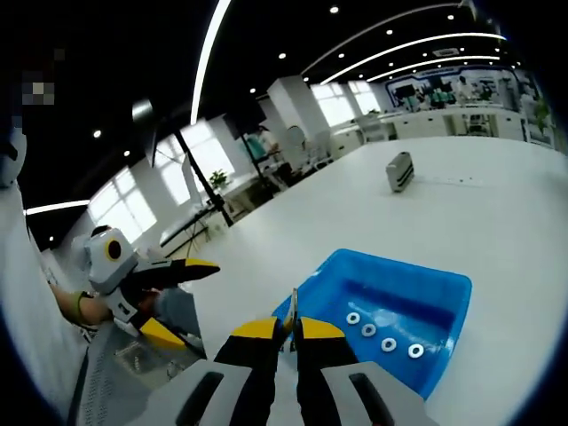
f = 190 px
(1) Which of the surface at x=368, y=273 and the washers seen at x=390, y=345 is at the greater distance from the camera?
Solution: surface at x=368, y=273
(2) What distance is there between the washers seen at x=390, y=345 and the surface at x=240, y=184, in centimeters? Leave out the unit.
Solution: 214.5
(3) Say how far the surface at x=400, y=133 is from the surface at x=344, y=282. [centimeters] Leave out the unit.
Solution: 263.0
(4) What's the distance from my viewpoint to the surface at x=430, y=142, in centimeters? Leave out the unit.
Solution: 57.8
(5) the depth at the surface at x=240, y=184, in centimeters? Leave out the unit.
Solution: 209.0
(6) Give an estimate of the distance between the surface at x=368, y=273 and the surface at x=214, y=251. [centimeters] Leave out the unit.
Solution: 49.8
